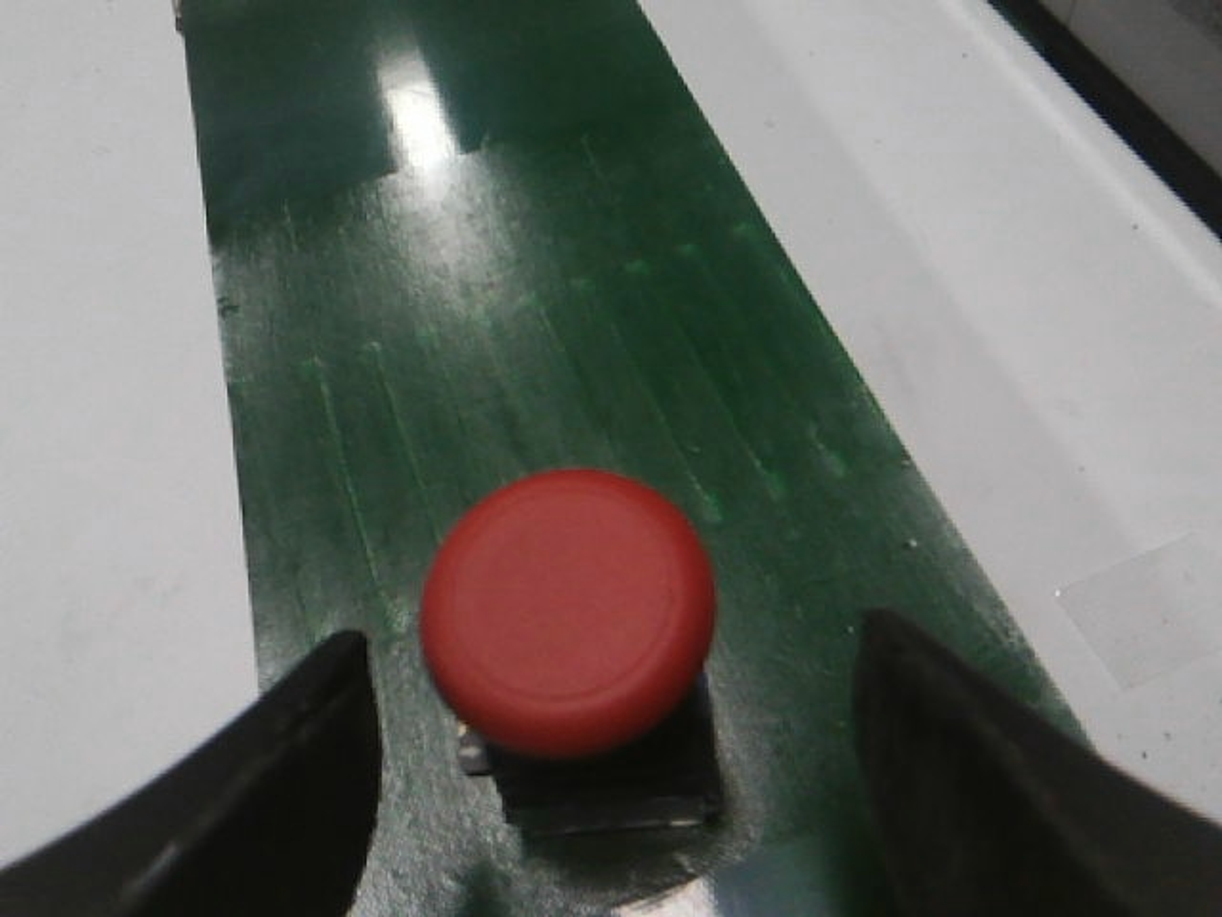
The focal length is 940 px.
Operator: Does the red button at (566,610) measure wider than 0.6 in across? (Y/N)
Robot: Y
